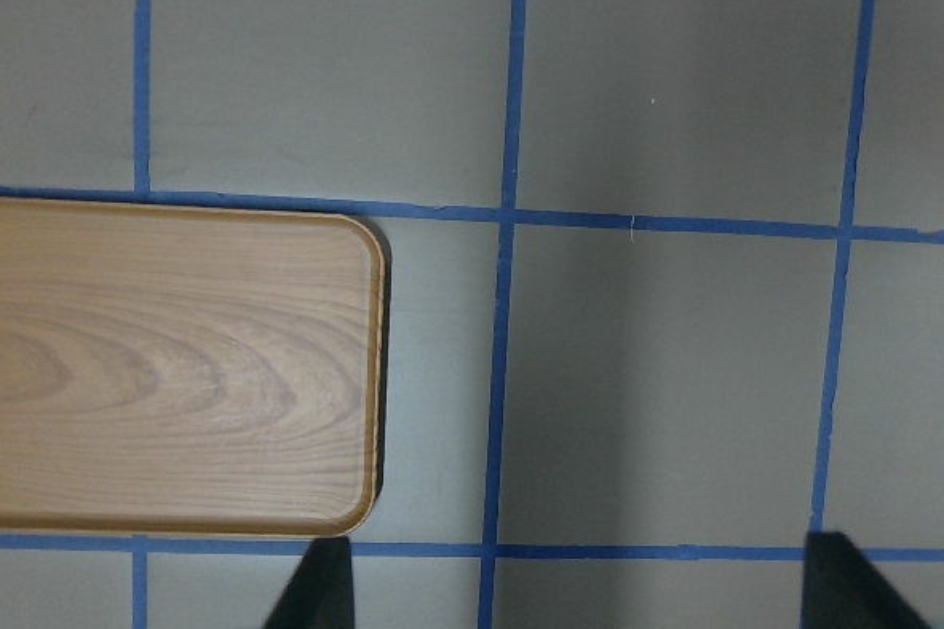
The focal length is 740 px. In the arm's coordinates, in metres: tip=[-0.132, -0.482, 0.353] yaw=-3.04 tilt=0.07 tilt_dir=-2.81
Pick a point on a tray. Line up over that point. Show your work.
Tray: pixel (194, 352)
Spot straight below the gripper: (496, 323)
Offset right in the image: about -0.206 m
Offset up in the image: about -0.014 m
Image right, in the arm's axes = (cos(yaw), sin(yaw)) = (cos(-3.04), sin(-3.04)) = (-0.995, -0.101)
Image up, in the arm's axes = (-sin(yaw), cos(yaw)) = (0.101, -0.995)
Move = offset right * image right + offset up * image up = -0.206 * (-0.995, -0.101) + (-0.014) * (0.101, -0.995) = (0.204, 0.035) m
New position = tip + move = (-0.132, -0.482) + (0.204, 0.035) = (0.072, -0.447) m
Length of the move = sqrt(0.204^2 + 0.035^2) = 0.207 m
Lined up to begin with (within 0.02 m)? 0.207 >= 0.02, so no
